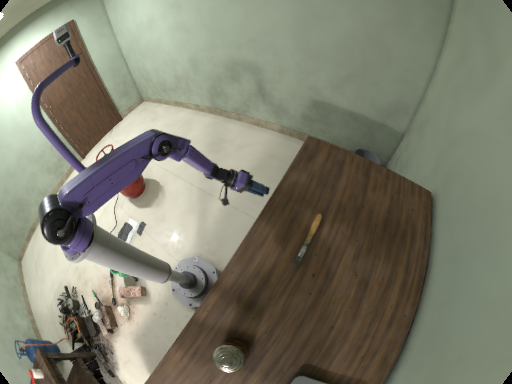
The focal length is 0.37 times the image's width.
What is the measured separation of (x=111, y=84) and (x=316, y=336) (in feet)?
12.168

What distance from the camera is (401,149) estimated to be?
3.690 ft

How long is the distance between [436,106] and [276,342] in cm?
128.4

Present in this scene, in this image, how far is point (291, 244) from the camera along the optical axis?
20.06 inches

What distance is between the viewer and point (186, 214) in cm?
147.7

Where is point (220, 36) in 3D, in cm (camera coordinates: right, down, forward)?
(-31.5, -137.8, 125.1)

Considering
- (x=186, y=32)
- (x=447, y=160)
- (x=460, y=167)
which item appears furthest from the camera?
(x=186, y=32)

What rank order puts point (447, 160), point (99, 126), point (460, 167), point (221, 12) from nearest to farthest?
1. point (460, 167)
2. point (447, 160)
3. point (221, 12)
4. point (99, 126)

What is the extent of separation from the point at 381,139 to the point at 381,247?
3.975ft

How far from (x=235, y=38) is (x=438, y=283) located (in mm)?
1941

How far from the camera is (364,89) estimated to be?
106.1 cm

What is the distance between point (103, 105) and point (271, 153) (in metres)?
2.844

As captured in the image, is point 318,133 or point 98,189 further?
point 318,133

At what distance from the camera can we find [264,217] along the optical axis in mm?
562

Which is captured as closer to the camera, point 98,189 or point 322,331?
point 98,189

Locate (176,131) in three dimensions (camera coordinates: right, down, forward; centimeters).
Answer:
(-98.2, -74.7, 210.5)

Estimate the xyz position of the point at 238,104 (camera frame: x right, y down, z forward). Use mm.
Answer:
(-188, -942, 1875)

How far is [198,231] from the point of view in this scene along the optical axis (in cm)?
138.9

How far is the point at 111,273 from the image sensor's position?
3.905 ft

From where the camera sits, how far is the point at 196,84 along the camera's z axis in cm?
190.9

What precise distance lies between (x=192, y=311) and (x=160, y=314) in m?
0.269

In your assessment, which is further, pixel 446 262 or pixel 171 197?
pixel 171 197

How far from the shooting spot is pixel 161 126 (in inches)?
87.42
